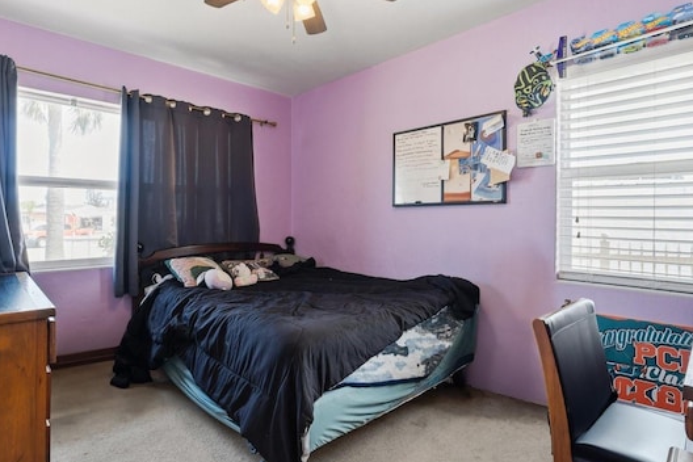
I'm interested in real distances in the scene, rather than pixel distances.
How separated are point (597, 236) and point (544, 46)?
1.17 m

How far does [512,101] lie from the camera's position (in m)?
2.41

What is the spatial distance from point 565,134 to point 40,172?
353 centimetres

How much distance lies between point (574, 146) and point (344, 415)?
193cm

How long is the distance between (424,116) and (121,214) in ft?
7.93

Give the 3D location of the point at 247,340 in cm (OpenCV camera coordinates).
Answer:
(-46, 51, 181)

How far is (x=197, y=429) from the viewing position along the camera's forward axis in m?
2.10

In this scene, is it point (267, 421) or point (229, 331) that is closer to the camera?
point (267, 421)

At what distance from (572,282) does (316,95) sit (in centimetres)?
279

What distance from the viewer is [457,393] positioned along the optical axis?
2.58 metres

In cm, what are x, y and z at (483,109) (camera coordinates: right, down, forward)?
(92, -82, 255)

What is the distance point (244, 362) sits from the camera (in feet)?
5.87

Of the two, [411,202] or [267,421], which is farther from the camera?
[411,202]

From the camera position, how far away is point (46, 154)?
9.08 feet

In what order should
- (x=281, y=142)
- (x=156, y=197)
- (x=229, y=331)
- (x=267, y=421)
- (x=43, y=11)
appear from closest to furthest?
(x=267, y=421), (x=229, y=331), (x=43, y=11), (x=156, y=197), (x=281, y=142)

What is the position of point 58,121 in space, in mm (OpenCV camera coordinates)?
(-2144, -818, 2803)

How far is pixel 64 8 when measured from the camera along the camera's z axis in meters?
2.36

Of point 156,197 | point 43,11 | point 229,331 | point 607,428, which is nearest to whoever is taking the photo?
point 607,428

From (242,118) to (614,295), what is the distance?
319 centimetres

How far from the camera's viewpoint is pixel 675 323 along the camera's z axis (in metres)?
1.90

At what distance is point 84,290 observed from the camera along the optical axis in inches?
113

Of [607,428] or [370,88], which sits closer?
[607,428]

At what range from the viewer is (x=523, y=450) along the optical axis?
1.94 meters
